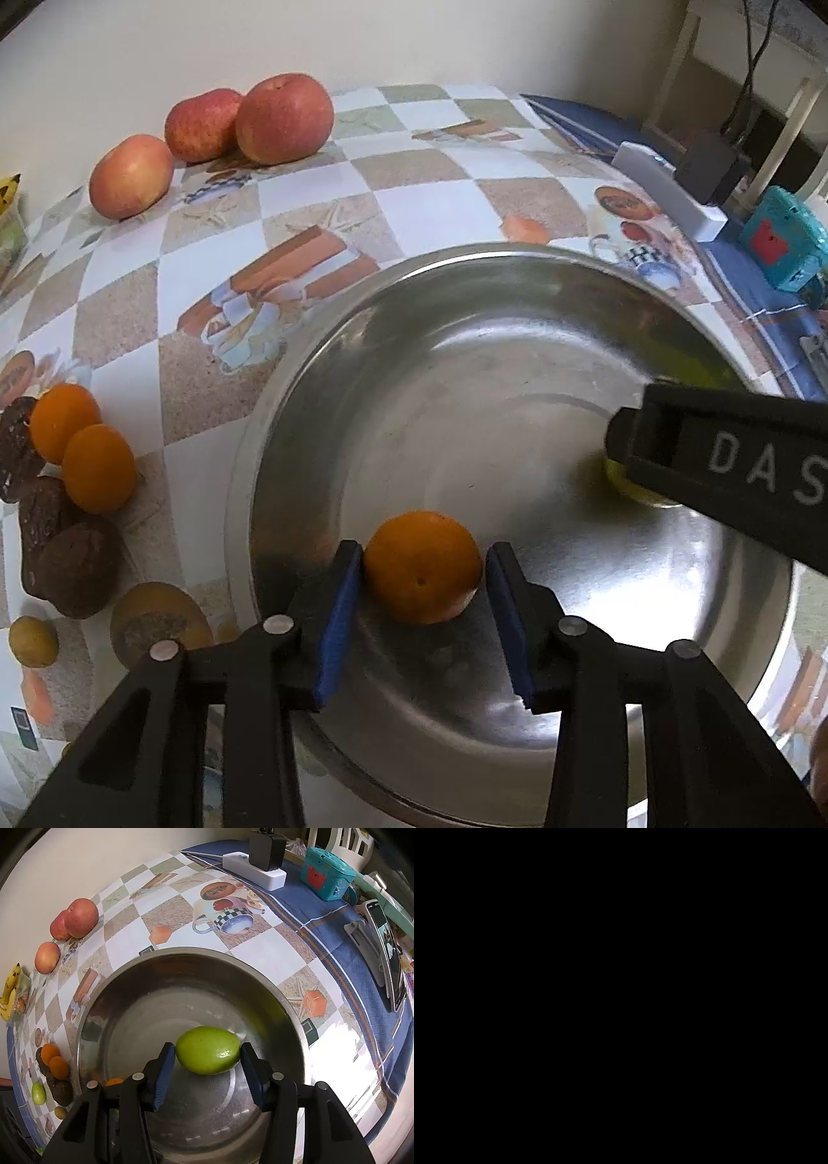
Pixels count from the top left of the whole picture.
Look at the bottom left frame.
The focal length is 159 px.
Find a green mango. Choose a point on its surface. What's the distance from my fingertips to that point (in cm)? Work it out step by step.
Where the fingertips would meet: pixel (207, 1049), depth ≈ 12.9 cm
Green mango: pixel (208, 1053), depth ≈ 10.5 cm
Ahead = object depth - fingertip depth = 10.5 - 12.9 = -2.4 cm
Right of the fingertips ≈ 0.0 cm
Down from the fingertips ≈ -0.4 cm
Distance = √(ahead² + right² + down²) = √((-2.4)² + 0.0² + (-0.4)²) = 2.4 cm
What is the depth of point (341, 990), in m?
0.131
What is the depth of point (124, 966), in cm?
14.3
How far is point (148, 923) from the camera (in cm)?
18.4
